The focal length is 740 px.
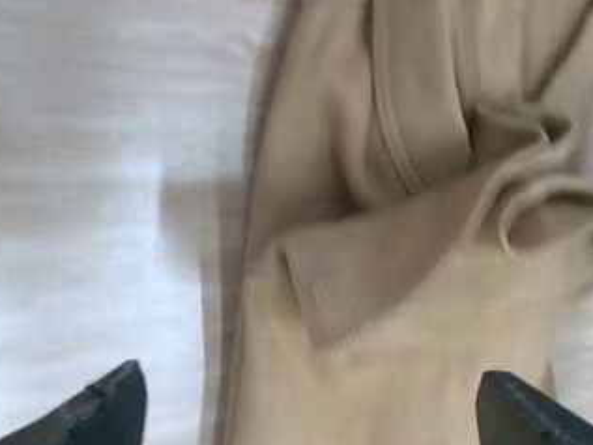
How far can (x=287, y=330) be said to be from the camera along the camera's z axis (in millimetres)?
230

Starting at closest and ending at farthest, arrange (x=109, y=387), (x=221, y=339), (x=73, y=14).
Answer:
(x=109, y=387), (x=73, y=14), (x=221, y=339)

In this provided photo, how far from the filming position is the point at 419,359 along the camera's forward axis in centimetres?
24.2

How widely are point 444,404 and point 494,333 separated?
0.108 feet

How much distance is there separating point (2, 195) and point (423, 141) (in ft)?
0.396

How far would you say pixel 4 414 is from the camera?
0.683 feet

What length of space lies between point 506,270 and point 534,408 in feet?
0.389

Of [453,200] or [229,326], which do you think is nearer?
[453,200]

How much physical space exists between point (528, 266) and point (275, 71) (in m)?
0.099

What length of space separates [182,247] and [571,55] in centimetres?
15.9

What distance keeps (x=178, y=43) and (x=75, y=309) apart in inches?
3.15

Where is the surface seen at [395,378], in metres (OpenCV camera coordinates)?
(0.034, 0.053, 0.244)

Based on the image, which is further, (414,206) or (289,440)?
(289,440)

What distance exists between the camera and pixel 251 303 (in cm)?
22.5

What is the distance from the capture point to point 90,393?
124mm

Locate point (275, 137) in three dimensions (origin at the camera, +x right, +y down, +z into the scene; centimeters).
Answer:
(-0.6, -2.5, 22.4)

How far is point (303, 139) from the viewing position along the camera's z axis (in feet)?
0.751

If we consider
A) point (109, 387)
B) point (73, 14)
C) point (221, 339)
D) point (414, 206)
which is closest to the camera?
point (109, 387)

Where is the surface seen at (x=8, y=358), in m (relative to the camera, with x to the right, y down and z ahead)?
(-0.080, 0.038, 0.205)

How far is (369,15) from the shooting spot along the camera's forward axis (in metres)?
0.224

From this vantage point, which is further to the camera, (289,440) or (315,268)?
(289,440)

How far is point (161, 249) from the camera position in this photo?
22.1 centimetres

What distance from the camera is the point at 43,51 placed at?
0.625ft
